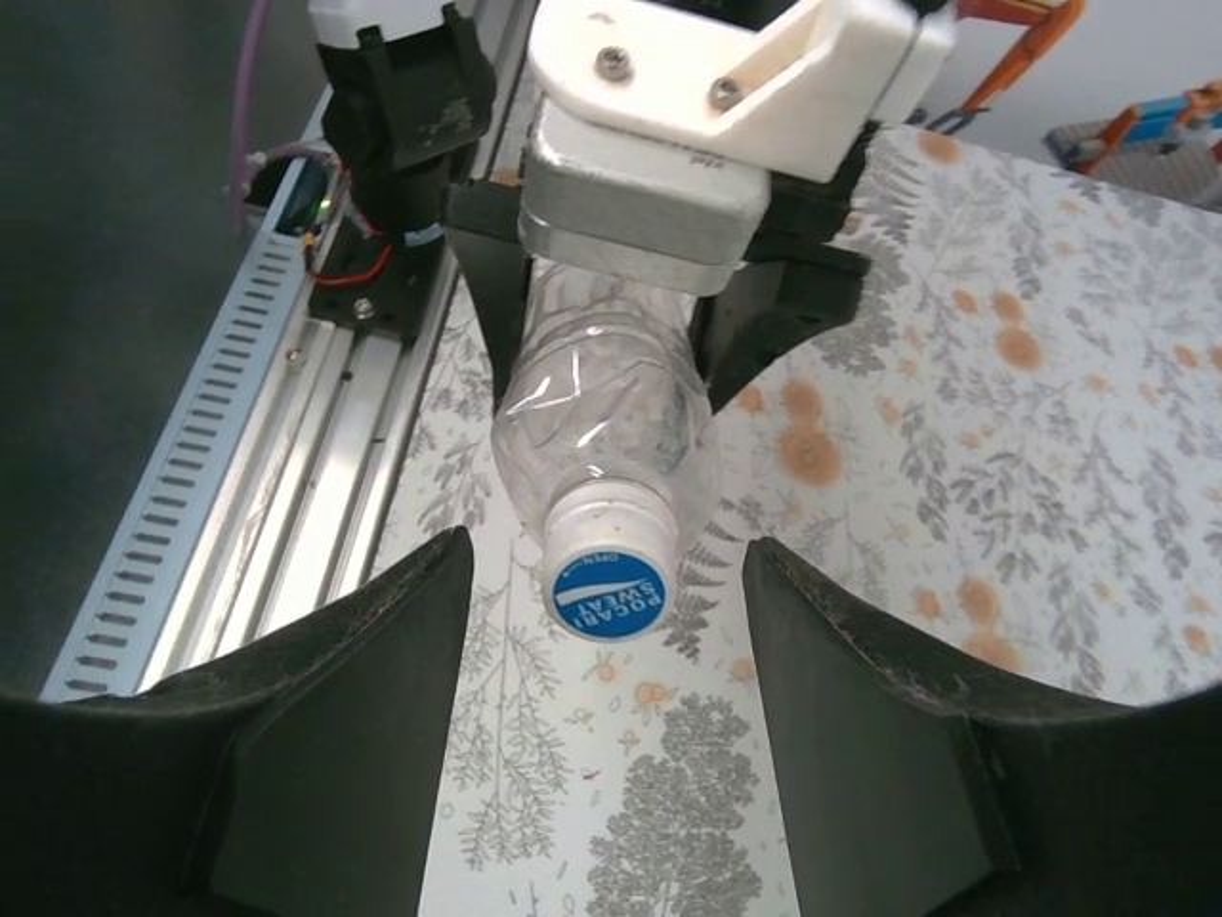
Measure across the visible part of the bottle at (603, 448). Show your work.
True size ≈ 6.0 cm
Endpoints: (500, 472), (713, 424)
Size in pixels = sqrt((713 - 500)^2 + (472 - 424)^2) = 218 px
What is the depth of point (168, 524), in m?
0.40
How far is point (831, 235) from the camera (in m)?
0.14
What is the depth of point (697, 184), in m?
0.13
